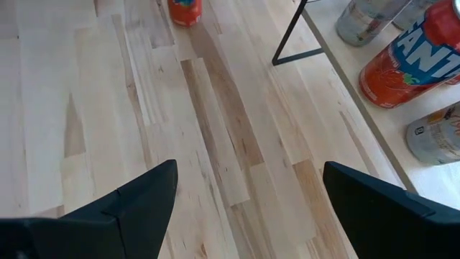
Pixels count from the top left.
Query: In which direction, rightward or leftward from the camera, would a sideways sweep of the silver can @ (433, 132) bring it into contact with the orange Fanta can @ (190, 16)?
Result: leftward
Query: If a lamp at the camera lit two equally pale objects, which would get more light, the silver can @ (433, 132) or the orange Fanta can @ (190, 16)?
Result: the silver can
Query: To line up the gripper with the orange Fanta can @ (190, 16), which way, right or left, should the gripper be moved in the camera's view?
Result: left
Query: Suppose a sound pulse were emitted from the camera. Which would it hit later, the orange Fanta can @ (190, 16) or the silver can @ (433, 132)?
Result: the orange Fanta can
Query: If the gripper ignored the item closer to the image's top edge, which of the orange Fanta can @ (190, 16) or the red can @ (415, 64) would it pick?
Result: the red can
